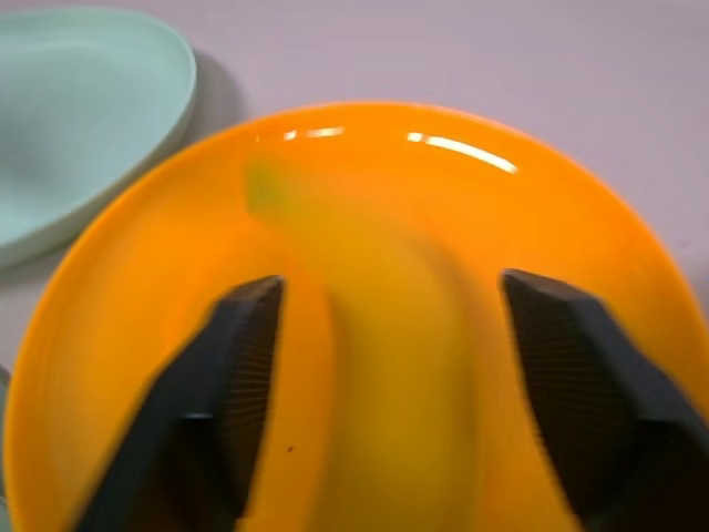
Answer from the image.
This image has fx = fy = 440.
[request] Can you tell how far the point at 248,495 is from the camera, in inches? Answer in a sentence.
[reply] In camera coordinates, the point at 248,495 has a depth of 2.8 in.
[request] Order the point at 452,423 and the banana at pixel 388,321 by distance to the camera: which is closest? Answer in a sentence.
[reply] Between the point at 452,423 and the banana at pixel 388,321, the one that comes first in depth is the point at 452,423.
[request] Between the point at 147,155 and the point at 634,351, which is at greater depth? Answer in a sentence.
[reply] Of the point at 147,155 and the point at 634,351, the more distant from the viewpoint is the point at 147,155.
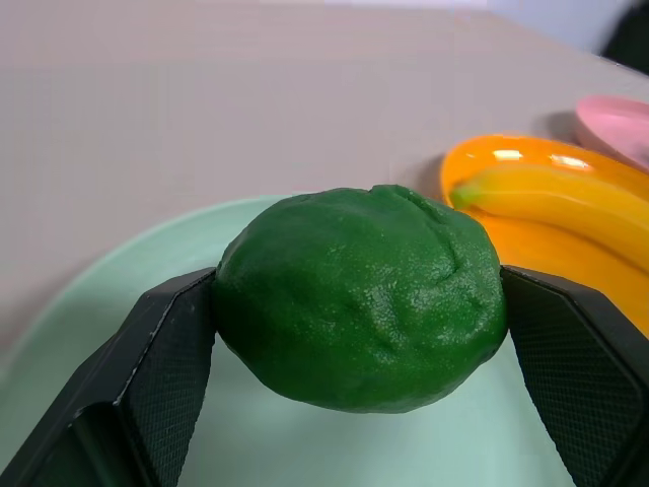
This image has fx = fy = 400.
[request] Can you tell how far the glossy green fruit at pixel 360,294 is from the camera, in inches? Answer in a sentence.
[reply] In camera coordinates, the glossy green fruit at pixel 360,294 has a depth of 2.9 in.
[request] Order the point at 172,429 and the point at 587,207 by distance to the camera: which is closest? Answer in a sentence.
[reply] Between the point at 172,429 and the point at 587,207, the one that comes first in depth is the point at 172,429.
[request] Between the point at 556,175 and the point at 371,327, which is at greater depth? Answer in a sentence.
[reply] Of the point at 556,175 and the point at 371,327, the more distant from the viewpoint is the point at 556,175.
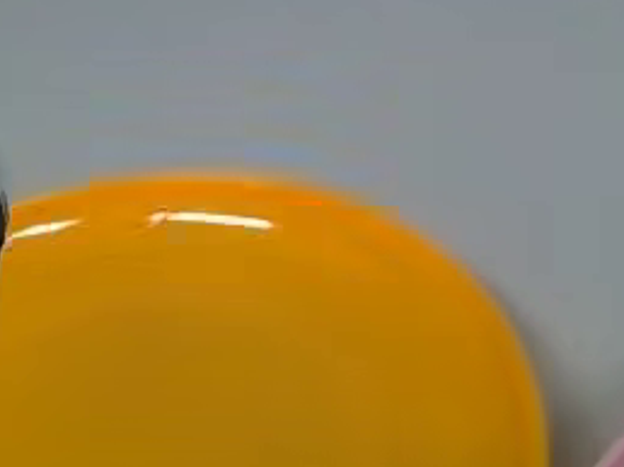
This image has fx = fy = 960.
[request] Can you tell how far the yellow plate at pixel 199,434 is from the camera, in inches? Answer in a sentence.
[reply] In camera coordinates, the yellow plate at pixel 199,434 has a depth of 8.9 in.
[request] Order the point at 189,381 and the point at 480,168 by distance to the camera: which is closest? Answer in a sentence.
[reply] Between the point at 189,381 and the point at 480,168, the one that comes first in depth is the point at 189,381.
[request] Between the point at 192,419 and the point at 419,97, which is at greater depth? Answer in a sentence.
[reply] Of the point at 192,419 and the point at 419,97, the more distant from the viewpoint is the point at 419,97.
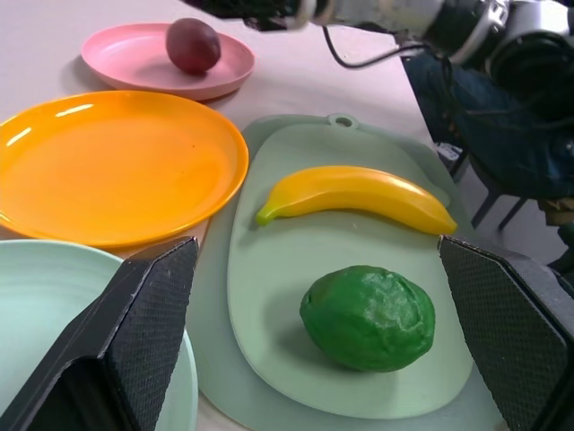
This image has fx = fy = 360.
[request] Can you tell how far the point at 392,165 is from the camera, in inches? Answer in a sentence.
[reply] In camera coordinates, the point at 392,165 has a depth of 13.6 in.
[request] Order the pink plate at pixel 117,56 and the point at 519,350 by distance to the camera: which is closest? Answer in a sentence.
[reply] Between the pink plate at pixel 117,56 and the point at 519,350, the one that comes first in depth is the point at 519,350.
[request] Between the point at 195,148 and the dark red fruit at pixel 193,46, which is at greater depth? Answer in a sentence.
[reply] Of the point at 195,148 and the dark red fruit at pixel 193,46, the more distant from the viewpoint is the dark red fruit at pixel 193,46.
